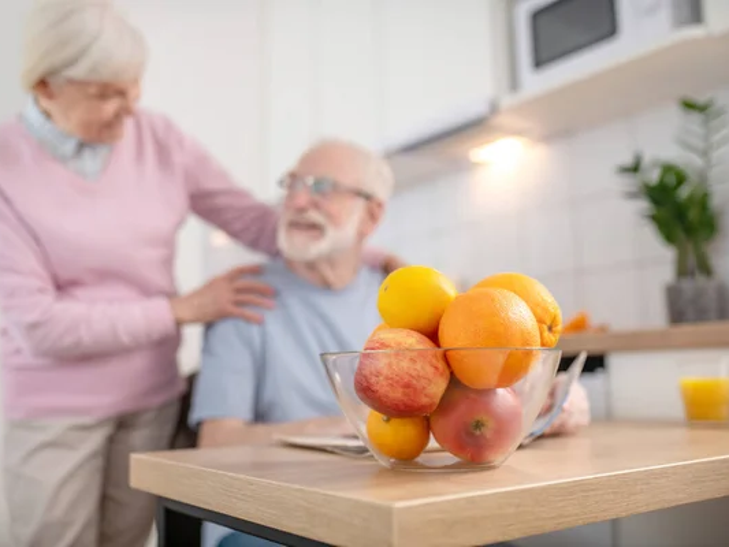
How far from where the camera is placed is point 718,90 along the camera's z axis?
6.56 ft

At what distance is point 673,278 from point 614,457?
144 cm

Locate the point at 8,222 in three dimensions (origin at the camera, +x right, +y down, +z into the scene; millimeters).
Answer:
(-607, -88, 1387)

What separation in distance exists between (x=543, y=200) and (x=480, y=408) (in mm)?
1874

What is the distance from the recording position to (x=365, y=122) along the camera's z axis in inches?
103

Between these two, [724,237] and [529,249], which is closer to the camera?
[724,237]

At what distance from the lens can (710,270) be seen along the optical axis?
1.92m

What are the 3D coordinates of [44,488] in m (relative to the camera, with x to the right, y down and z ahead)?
(-0.55, 0.37, 1.39)

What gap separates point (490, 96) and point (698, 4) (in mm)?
539

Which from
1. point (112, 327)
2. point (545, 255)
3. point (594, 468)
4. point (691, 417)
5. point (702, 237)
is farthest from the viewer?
point (545, 255)

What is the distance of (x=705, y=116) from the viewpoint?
1.97 m

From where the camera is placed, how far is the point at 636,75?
6.01 ft

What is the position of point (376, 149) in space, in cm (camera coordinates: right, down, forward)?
(4, -37, 243)

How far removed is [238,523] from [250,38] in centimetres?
309

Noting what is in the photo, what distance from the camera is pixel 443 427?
0.63 metres

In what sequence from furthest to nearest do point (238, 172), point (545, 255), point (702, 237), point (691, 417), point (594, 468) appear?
point (238, 172), point (545, 255), point (702, 237), point (691, 417), point (594, 468)

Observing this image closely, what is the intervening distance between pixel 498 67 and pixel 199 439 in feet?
4.32

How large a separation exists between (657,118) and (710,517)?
1096 mm

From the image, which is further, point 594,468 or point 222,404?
point 222,404

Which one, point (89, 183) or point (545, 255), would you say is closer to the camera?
point (89, 183)

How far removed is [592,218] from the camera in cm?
226

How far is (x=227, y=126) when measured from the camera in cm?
340

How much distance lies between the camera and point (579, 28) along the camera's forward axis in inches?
74.8
